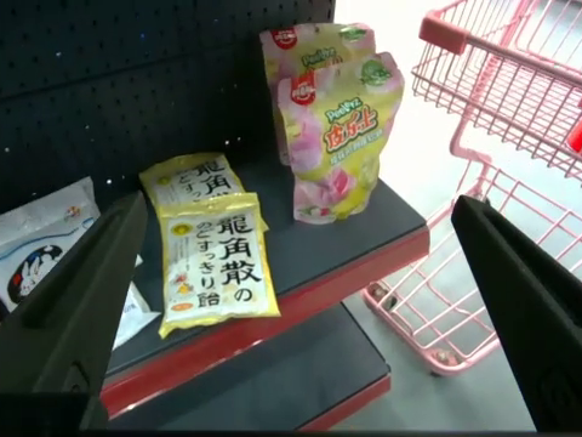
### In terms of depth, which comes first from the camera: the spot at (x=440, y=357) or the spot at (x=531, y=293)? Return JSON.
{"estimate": "spot at (x=531, y=293)"}

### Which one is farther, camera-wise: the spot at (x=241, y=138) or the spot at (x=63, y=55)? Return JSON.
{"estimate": "spot at (x=241, y=138)"}

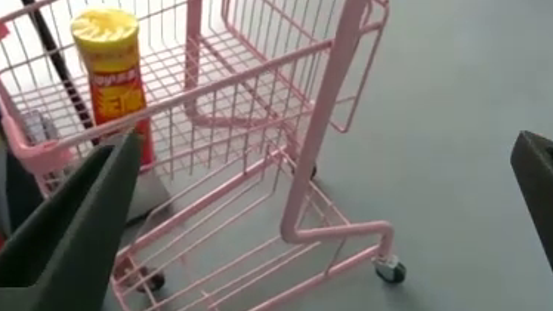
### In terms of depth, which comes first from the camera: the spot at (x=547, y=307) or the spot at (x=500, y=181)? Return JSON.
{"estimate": "spot at (x=547, y=307)"}

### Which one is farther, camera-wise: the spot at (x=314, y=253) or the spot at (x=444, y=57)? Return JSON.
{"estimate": "spot at (x=444, y=57)"}

